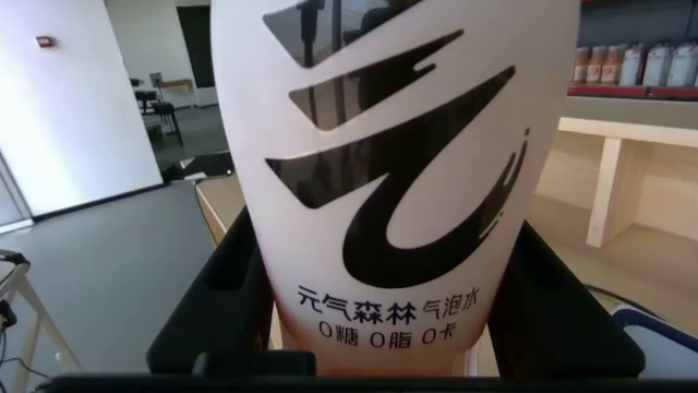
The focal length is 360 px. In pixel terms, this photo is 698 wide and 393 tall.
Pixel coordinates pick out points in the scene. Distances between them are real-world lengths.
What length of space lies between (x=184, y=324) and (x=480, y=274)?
0.061 metres

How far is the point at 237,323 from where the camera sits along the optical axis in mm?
72

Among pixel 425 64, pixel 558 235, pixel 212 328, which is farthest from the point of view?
pixel 558 235

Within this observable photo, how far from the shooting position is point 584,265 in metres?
0.436

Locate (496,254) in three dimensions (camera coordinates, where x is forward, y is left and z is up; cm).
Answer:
(7.3, -3.1, -1.2)

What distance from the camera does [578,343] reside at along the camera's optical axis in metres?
0.067

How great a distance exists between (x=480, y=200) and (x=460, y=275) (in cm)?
1.7

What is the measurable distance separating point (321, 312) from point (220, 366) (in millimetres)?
24

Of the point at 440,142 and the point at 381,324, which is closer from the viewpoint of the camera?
the point at 440,142

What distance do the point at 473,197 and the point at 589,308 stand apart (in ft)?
0.128

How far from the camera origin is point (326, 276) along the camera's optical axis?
7.2cm

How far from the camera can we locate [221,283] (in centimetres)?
8.5

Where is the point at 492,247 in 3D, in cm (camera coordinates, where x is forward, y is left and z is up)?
(7.1, -2.9, -1.0)

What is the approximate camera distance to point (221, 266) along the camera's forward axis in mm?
88

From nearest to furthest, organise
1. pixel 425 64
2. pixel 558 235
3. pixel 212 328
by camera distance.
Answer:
pixel 425 64, pixel 212 328, pixel 558 235

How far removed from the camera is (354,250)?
0.067m

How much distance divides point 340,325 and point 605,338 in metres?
0.052

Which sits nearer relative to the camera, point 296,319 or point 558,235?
point 296,319

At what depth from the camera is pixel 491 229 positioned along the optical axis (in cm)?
6.8

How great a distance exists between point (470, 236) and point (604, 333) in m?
0.033

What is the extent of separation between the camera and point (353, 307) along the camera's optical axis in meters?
0.075

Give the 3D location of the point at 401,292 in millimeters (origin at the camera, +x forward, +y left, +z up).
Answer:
(72, -11, -19)
